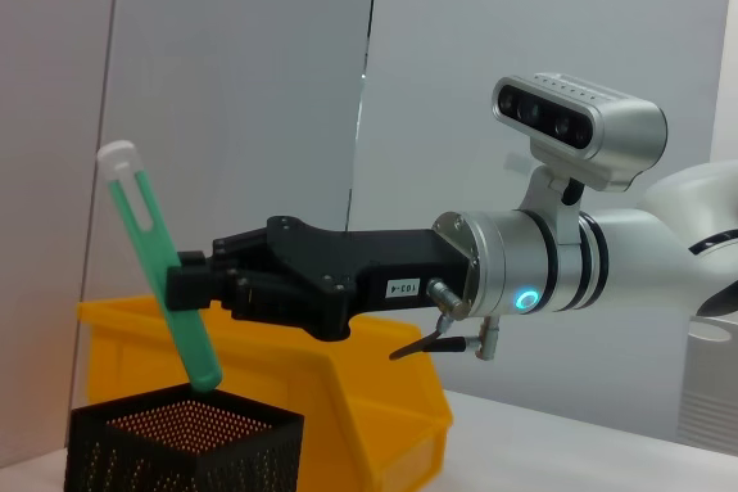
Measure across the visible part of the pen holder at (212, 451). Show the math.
Physical span ≈ 9.6 cm
Opposite edges: (68, 447), (299, 447)
Span in the image = 299 - 68 = 231 px
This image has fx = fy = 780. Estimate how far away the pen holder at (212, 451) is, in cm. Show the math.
Depth = focal length × physical span / span in the image = 780 × 9.6 / 231 = 32.4 cm
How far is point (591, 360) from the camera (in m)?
0.884
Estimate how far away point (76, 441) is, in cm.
32.9
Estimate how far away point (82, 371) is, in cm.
59.0
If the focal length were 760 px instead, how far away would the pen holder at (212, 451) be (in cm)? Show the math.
Depth = focal length × physical span / span in the image = 760 × 9.6 / 231 = 31.6 cm
